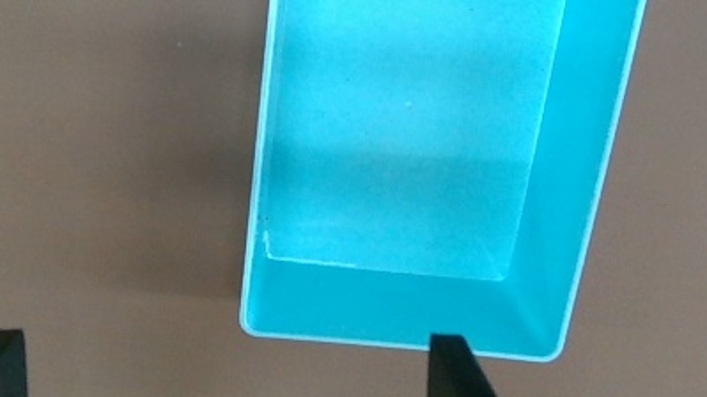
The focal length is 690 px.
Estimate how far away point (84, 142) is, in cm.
57.4
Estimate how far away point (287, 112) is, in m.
0.565
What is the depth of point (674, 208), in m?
0.584
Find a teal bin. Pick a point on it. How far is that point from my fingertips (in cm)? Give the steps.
Where the fingertips would meet: pixel (233, 351), depth ≈ 16.4 cm
Teal bin: pixel (454, 38), depth ≈ 54.6 cm
Ahead = object depth - fingertip depth = 54.6 - 16.4 = 38.2 cm
Right of the fingertips ≈ 15.1 cm
Down from the fingertips ≈ -11.1 cm
Total distance = √(ahead² + right² + down²) = √(38.2² + 15.1² + (-11.1)²) = 42.5 cm
